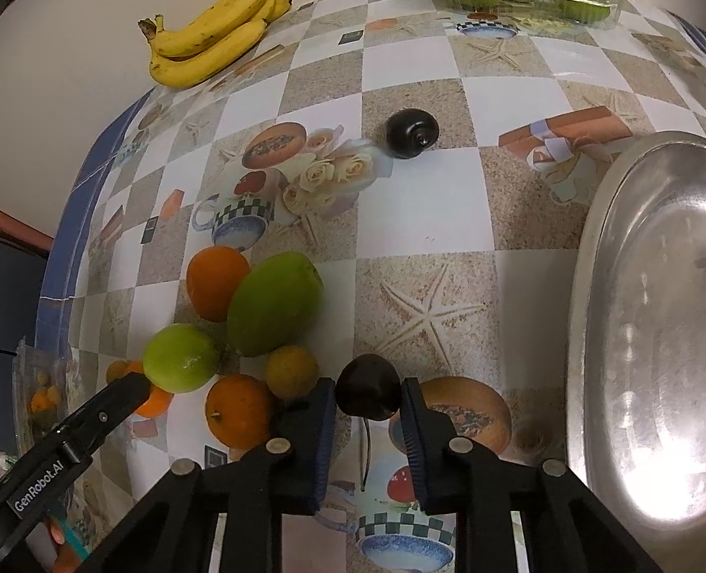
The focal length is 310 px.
Input: closest to cam between the point at (352, 47) and the point at (289, 383)? Return JSON.
Output: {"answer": "point at (289, 383)"}
Input: I wonder if the point at (513, 271) is further away from the camera than the point at (123, 479). Return JSON.
Output: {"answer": false}
Input: Give me the depth of the point at (177, 470). I need it in centimetres. Return JSON.
Output: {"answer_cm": 5.9}
Input: The point at (180, 233) is how far from the camera, in centimetres? Return JSON.
Output: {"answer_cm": 21.0}
Input: What's the camera's distance to the point at (417, 374), in centimetres? Return JSON.
Output: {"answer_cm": 12.8}
